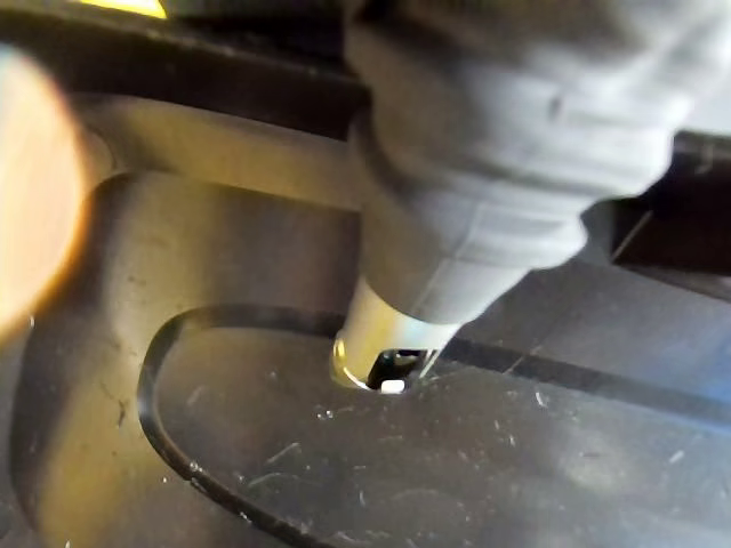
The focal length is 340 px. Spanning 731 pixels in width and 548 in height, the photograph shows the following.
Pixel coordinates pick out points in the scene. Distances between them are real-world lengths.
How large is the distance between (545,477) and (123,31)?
28.9 centimetres

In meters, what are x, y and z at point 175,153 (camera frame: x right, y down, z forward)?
(-0.119, -0.078, 0.206)

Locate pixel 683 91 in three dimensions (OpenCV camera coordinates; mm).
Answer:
(53, -33, 60)

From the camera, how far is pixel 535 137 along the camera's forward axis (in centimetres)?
6.3

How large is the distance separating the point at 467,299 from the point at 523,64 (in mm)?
48

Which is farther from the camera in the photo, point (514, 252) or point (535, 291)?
point (535, 291)

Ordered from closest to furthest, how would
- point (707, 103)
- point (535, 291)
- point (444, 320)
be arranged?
point (707, 103)
point (444, 320)
point (535, 291)

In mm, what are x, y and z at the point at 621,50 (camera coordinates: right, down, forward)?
(43, -40, 60)

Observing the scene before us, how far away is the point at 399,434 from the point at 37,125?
23.4cm

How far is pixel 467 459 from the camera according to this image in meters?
0.155

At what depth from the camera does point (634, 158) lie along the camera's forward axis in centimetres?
6.3

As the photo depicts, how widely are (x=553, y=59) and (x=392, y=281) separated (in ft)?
0.173

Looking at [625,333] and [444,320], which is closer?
[444,320]

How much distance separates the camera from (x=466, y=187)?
2.51 inches

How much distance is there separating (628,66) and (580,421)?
0.141 meters

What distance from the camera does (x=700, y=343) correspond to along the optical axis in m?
0.139

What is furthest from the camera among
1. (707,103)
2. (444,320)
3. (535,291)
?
(535,291)

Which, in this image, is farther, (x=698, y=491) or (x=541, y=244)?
(x=698, y=491)

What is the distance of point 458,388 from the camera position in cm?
14.7

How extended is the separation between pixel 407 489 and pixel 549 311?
0.342 feet

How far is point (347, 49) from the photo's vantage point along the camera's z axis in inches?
2.29

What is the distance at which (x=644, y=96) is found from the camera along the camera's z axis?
0.212ft

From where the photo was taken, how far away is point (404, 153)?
0.215 ft
